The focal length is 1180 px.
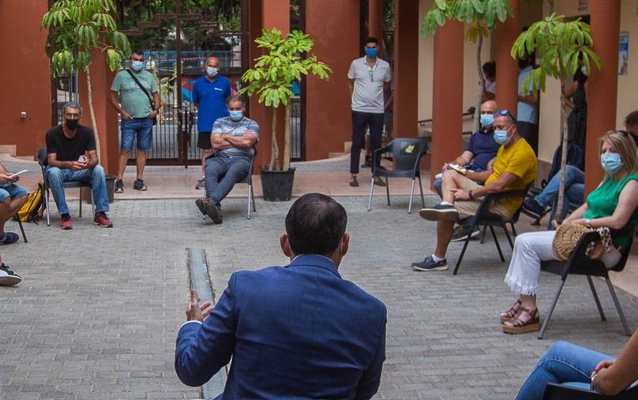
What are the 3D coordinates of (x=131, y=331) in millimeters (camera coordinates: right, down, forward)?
(-1259, 885, 7884)

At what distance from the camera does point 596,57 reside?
35.1ft

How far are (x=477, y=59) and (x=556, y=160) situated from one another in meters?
5.89

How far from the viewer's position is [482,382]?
6774 mm

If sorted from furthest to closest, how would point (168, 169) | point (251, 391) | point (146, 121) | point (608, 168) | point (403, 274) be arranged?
point (168, 169), point (146, 121), point (403, 274), point (608, 168), point (251, 391)

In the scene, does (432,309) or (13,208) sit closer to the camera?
(432,309)

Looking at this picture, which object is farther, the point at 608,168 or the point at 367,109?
the point at 367,109

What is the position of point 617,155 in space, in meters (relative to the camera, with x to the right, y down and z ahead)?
(1.90, -0.27, 8.08)

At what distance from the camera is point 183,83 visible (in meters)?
21.0

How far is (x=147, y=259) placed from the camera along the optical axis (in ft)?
36.0

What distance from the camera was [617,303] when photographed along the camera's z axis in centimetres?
788

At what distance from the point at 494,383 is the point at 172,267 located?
4455 mm

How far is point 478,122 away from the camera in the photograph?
1227 centimetres

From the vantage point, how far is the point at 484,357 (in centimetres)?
734

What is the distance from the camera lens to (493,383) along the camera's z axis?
22.2 ft

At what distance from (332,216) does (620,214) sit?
458 cm

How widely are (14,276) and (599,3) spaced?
5652 mm

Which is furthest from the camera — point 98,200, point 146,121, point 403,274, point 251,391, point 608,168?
point 146,121

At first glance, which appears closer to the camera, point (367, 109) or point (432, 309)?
point (432, 309)

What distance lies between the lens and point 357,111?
652 inches

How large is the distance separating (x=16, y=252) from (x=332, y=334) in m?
8.21

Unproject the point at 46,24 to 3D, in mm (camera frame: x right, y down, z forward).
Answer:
(-3306, -2153, 14363)

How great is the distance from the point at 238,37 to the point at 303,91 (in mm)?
1548
